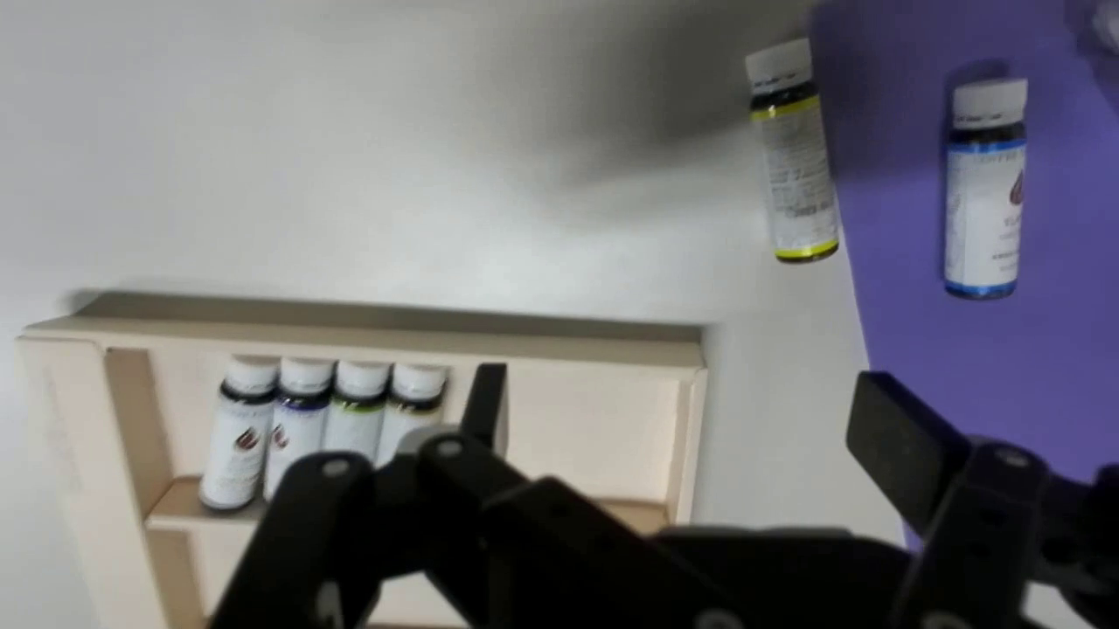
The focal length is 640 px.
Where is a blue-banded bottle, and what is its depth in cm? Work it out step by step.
Position in the image: (984, 214)
Edges: (977, 299), (991, 79)
Size in pixels = √((991 - 977)² + (299 - 79)²) = 220 px
True size ≈ 7.9 cm
Distance from the camera = focal length · true size / size in pixels = 640 · 7.9 / 220 = 23.0 cm
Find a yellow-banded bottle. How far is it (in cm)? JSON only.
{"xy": [798, 178], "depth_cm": 23.5}
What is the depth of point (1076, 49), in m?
0.233
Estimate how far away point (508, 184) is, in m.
0.259
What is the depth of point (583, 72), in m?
0.243
